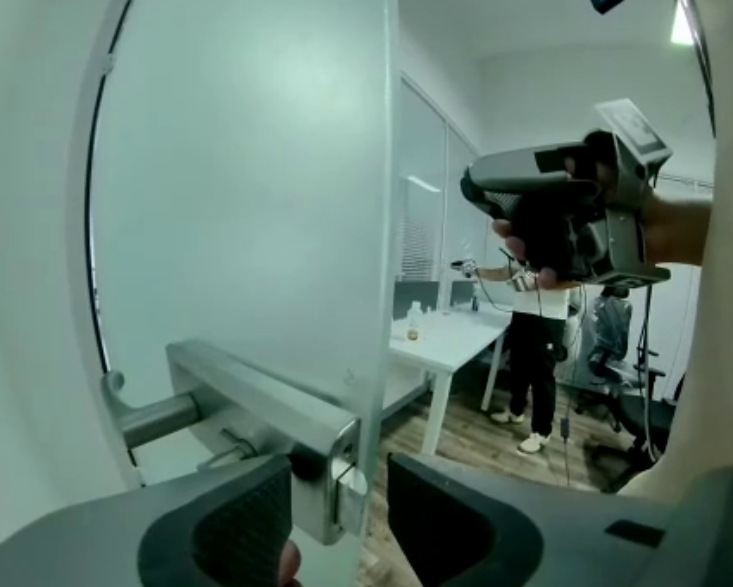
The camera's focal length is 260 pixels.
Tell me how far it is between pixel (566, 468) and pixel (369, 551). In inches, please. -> about 52.7 inches
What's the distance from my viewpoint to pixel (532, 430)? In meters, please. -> about 1.483 meters
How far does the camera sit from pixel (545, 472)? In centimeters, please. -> about 119.8 centimeters
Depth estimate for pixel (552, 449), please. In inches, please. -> about 55.1 inches
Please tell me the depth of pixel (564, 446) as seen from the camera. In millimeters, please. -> about 1422 millimeters
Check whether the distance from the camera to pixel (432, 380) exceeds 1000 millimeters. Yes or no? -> yes
